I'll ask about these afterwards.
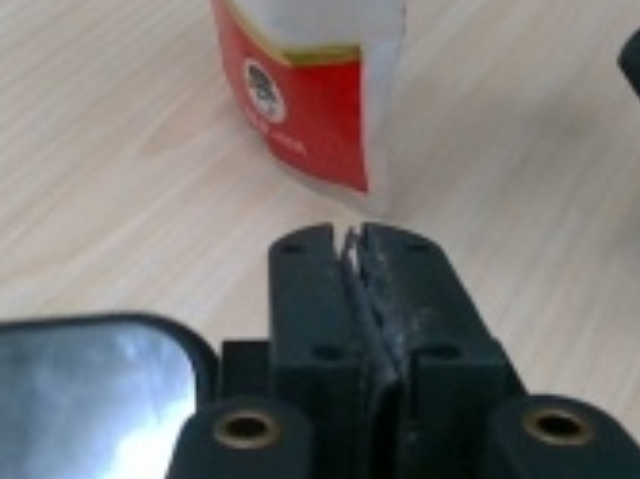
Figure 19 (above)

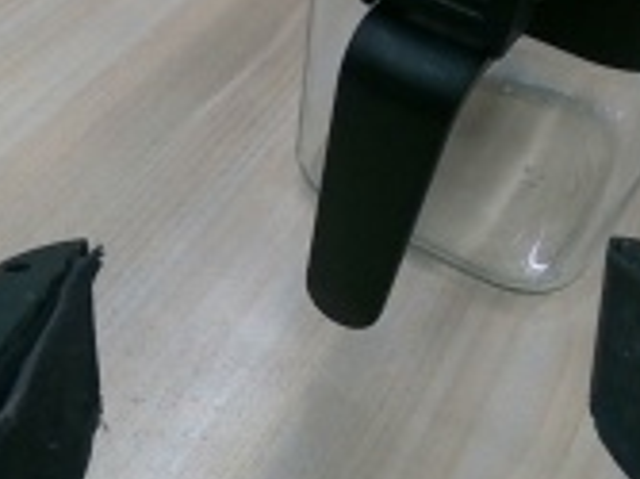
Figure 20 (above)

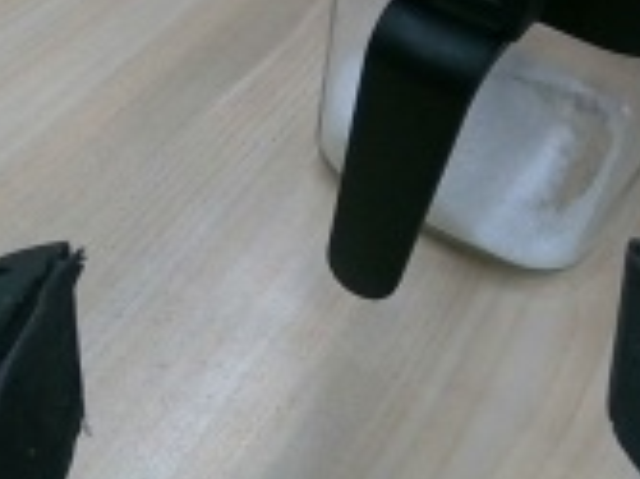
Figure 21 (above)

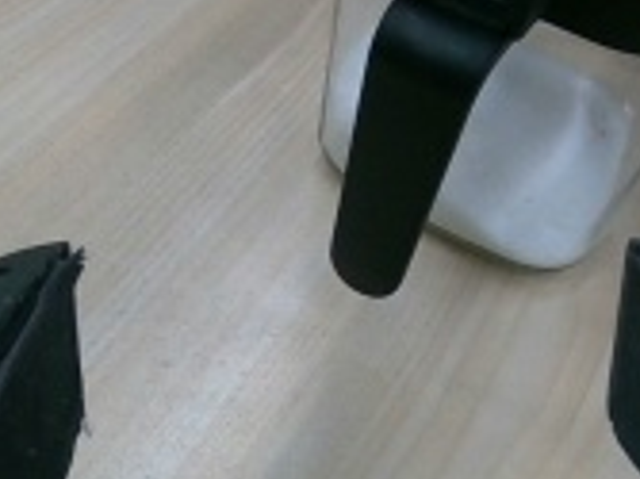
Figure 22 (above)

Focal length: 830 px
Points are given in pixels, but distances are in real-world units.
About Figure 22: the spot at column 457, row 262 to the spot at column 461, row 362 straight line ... 3 centimetres
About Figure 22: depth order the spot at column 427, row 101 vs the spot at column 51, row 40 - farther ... the spot at column 51, row 40
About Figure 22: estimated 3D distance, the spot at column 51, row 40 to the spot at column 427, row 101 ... 14 centimetres
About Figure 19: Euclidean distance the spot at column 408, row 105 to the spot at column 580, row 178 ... 7 centimetres
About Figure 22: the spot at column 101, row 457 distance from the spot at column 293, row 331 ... 5 centimetres
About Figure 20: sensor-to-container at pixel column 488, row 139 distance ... 16 centimetres
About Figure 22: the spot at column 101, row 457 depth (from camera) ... 16 centimetres
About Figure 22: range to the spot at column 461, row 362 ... 18 centimetres
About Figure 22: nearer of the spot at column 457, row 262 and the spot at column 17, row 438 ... the spot at column 17, row 438
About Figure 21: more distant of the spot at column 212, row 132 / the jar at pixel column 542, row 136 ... the spot at column 212, row 132
